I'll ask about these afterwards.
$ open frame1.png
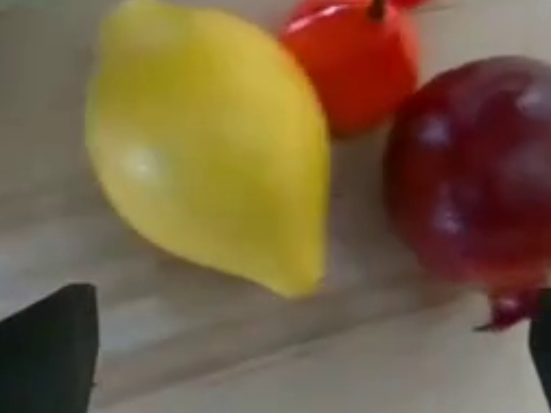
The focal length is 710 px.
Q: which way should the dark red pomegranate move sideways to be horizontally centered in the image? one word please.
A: left
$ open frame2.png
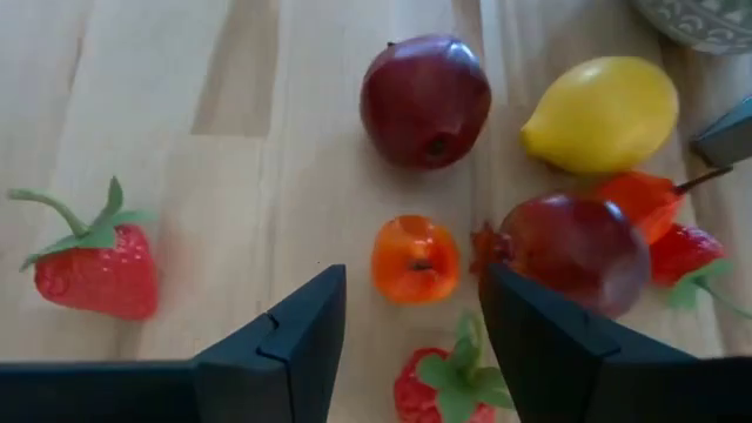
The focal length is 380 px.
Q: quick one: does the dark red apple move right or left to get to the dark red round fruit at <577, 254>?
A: right
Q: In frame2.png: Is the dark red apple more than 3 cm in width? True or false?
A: true
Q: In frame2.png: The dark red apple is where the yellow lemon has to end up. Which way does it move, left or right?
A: left
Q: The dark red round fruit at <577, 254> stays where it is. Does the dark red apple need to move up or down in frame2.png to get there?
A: down
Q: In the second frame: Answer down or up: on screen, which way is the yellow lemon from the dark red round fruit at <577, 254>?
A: up
